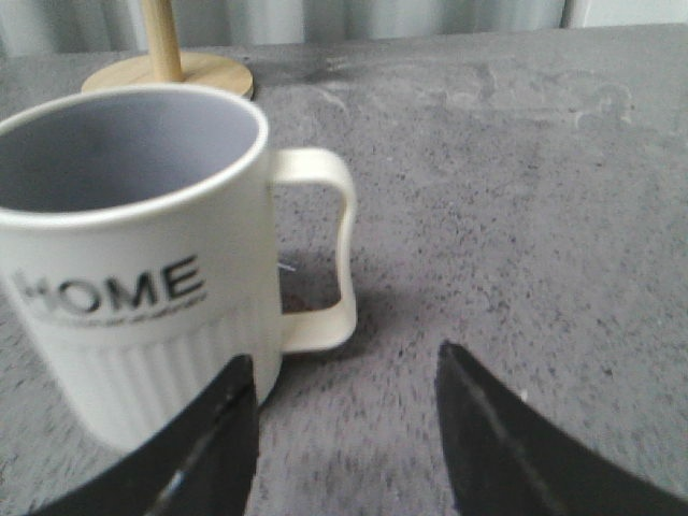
The camera depth at the point at x=542, y=176 is 31.2 cm.
The real-world distance between the point at x=573, y=188 and the point at x=504, y=80 is approximately 16.7 cm.
The distance from the camera to the point at x=504, y=80 is 43.4 cm.
The camera is separated from the point at x=573, y=188 by 30.2 cm.
The Euclidean distance from the point at x=131, y=340 to the point at x=345, y=326 measures 8.1 cm.
Out of the point at x=131, y=340 and the point at x=653, y=152, the one further from the camera is the point at x=653, y=152.
